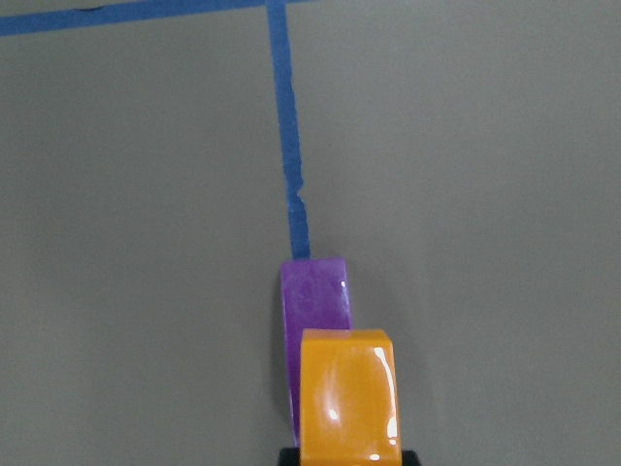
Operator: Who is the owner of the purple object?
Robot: The photo cannot tell.
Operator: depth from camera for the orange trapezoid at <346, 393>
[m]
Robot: 0.150
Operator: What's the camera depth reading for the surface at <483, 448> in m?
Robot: 0.230
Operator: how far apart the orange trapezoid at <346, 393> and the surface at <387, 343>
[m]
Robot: 0.022
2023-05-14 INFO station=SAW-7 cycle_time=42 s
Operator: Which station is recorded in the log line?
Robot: The recorded station is SAW-7.
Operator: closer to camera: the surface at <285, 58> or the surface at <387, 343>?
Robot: surface at <387, 343>
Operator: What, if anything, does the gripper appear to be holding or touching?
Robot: An orange, block-like object lies between dark parts at the bottom edge, but it is not clear whether the gripper is holding it.
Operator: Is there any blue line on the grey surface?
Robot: Yes, there is.
